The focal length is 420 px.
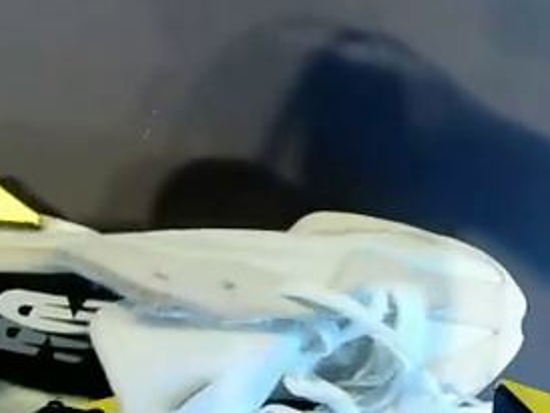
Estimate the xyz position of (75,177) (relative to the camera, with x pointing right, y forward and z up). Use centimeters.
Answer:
(-9.8, 19.0, 1.5)

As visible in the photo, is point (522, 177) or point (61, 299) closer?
point (61, 299)

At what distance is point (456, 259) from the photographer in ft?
0.540

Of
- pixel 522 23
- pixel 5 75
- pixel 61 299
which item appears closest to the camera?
pixel 61 299

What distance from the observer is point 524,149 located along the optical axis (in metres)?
0.242

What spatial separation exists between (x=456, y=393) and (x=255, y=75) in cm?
17.8

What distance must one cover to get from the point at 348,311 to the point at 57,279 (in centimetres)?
11.1

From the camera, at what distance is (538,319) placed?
0.793 feet

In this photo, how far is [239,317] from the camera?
0.109m

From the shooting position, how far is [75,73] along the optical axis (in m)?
0.191

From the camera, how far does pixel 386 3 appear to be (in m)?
0.225

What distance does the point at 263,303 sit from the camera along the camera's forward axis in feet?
0.367

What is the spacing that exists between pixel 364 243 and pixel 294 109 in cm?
9.1

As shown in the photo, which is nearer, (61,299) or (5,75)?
(61,299)

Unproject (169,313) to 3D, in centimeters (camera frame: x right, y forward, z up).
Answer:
(-2.9, 10.8, -2.8)

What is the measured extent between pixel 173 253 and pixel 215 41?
130 millimetres

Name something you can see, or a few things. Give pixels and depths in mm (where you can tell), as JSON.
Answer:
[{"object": "insole", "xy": [23, 317], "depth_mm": 146}, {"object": "shoe", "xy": [273, 321]}]

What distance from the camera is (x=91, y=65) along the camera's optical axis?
0.632 feet
